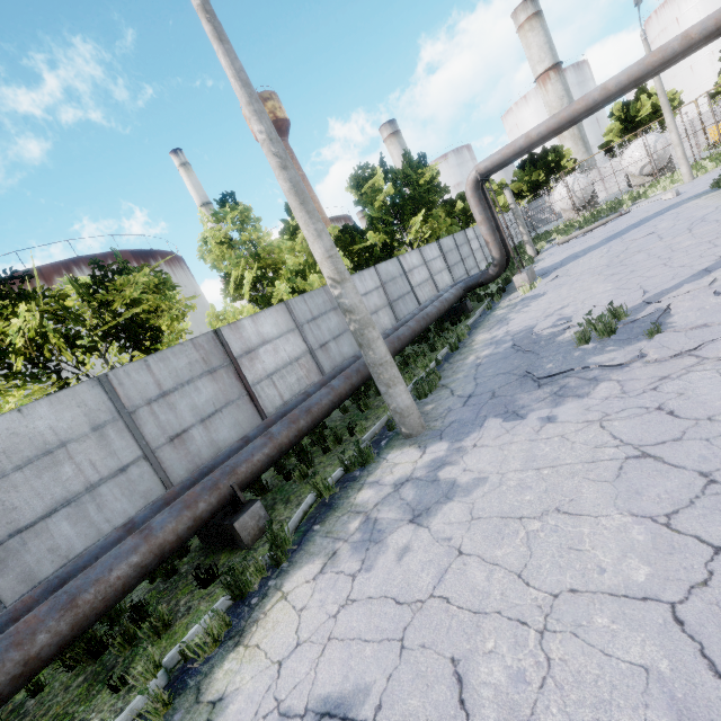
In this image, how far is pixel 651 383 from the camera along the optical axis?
4.82 metres

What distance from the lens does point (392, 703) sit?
105 inches

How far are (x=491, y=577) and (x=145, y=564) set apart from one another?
169 inches

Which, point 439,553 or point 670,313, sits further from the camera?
point 670,313

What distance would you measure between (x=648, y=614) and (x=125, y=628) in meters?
5.96

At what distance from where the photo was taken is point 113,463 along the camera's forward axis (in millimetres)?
7172

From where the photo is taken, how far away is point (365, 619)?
11.4 ft

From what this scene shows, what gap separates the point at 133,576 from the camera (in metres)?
4.56

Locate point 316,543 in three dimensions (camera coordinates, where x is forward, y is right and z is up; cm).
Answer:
(505, -62, -256)

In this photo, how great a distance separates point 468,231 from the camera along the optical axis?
93.6 ft

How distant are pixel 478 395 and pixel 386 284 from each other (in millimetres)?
10900

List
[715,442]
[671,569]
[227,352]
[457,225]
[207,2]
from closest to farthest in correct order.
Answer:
[671,569] < [715,442] < [207,2] < [227,352] < [457,225]

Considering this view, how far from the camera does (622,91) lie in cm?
1165

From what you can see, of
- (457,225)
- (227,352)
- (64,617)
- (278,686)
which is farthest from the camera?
(457,225)

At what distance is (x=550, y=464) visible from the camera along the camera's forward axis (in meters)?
4.28

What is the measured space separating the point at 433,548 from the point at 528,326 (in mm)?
7657

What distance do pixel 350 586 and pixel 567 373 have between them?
4877 mm

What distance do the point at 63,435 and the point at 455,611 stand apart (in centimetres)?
731

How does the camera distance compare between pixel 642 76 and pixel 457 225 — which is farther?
pixel 457 225

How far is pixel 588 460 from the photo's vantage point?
13.3 feet

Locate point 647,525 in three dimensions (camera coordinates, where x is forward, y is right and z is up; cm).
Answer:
(302, 240, -138)

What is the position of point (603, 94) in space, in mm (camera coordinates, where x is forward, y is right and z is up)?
(11727, 7897, 8667)

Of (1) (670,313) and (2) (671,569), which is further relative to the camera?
(1) (670,313)
